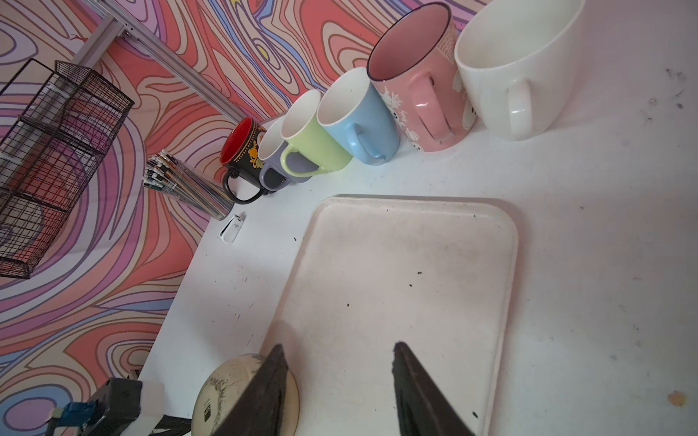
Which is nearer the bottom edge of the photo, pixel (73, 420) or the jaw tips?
pixel (73, 420)
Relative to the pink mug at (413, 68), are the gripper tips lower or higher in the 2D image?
lower
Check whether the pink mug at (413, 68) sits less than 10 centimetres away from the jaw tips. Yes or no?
no
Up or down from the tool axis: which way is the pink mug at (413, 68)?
up
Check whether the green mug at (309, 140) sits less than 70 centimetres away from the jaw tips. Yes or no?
yes
